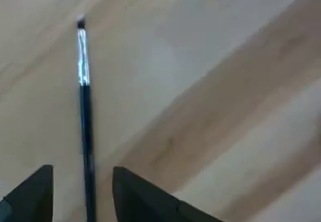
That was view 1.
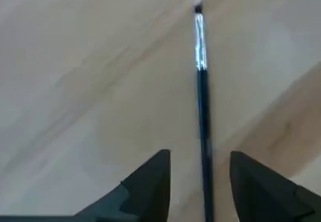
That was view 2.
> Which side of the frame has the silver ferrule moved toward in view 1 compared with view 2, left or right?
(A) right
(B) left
(B)
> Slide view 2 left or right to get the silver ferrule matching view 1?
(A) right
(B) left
(B)
